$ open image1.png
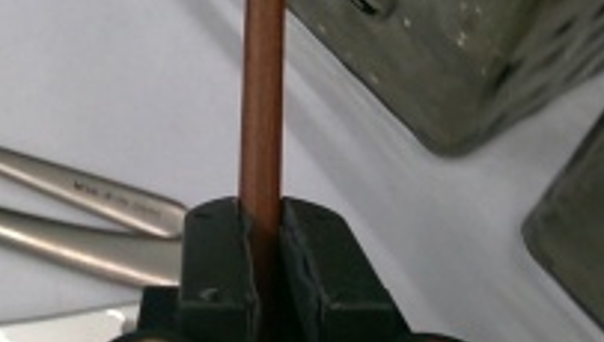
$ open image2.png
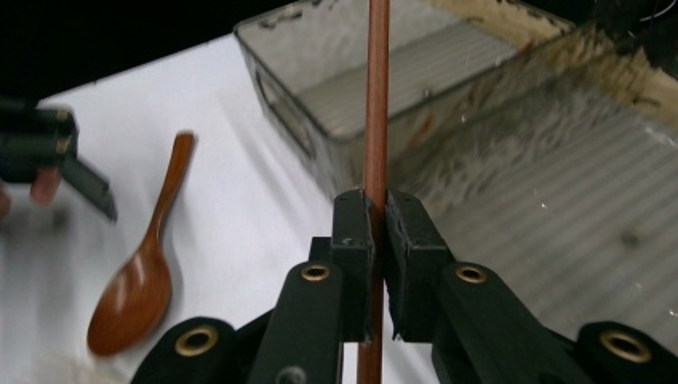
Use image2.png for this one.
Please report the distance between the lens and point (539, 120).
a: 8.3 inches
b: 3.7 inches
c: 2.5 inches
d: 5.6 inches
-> a
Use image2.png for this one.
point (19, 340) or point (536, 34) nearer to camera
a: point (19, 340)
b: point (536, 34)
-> a
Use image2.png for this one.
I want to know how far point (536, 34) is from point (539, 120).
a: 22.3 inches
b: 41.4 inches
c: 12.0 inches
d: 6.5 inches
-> d
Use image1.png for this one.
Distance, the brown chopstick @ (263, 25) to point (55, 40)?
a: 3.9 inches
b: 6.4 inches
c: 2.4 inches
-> b
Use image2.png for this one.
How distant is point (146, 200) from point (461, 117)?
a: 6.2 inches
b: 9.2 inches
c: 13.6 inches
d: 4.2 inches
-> b
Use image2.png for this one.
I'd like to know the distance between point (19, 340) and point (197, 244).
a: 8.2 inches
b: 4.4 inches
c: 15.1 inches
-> b
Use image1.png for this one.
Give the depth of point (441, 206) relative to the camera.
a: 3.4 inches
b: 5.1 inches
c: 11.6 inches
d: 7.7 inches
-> d
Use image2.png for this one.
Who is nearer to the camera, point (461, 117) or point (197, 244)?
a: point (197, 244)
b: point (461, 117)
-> b
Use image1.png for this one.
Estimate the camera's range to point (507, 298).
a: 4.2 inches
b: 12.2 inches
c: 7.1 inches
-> c
